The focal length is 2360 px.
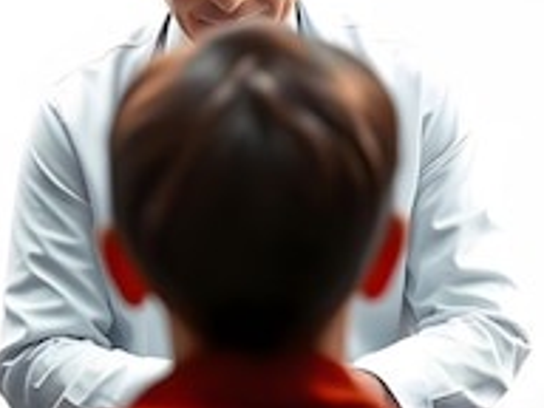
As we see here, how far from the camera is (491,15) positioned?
3.85 metres

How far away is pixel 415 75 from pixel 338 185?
152cm

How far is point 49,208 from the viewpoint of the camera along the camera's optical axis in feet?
9.44

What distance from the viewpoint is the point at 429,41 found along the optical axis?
3.84 meters

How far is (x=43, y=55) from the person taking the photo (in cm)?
384

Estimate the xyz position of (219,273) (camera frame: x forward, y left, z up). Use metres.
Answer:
(1.42, 0.03, -0.04)

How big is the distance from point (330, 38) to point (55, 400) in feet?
1.90

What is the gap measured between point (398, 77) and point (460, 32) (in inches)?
37.2

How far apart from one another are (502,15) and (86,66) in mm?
1115

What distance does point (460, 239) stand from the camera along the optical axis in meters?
2.86

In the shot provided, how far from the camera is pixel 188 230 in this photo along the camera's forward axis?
4.62 feet

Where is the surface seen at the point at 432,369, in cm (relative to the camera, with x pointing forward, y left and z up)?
(272, -18, -19)

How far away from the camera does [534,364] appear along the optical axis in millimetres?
3903

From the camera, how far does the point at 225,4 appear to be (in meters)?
2.83

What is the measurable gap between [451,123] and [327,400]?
4.91 ft

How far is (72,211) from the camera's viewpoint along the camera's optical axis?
2877 millimetres

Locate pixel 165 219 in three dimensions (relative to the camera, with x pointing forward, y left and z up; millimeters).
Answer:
(1407, 63, -9)

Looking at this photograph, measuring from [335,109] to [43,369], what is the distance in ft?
4.57
